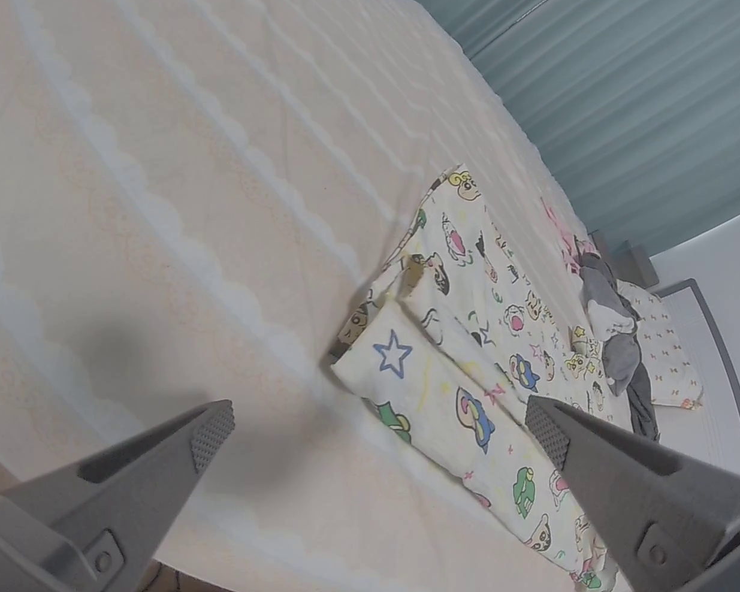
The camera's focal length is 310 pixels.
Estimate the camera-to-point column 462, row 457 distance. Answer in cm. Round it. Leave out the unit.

18

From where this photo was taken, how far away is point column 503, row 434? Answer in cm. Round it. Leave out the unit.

23

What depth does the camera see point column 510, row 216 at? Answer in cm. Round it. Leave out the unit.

49

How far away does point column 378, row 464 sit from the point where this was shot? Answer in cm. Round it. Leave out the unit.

17

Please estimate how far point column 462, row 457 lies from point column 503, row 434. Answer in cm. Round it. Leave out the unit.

7

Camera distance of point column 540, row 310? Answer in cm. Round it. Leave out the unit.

42

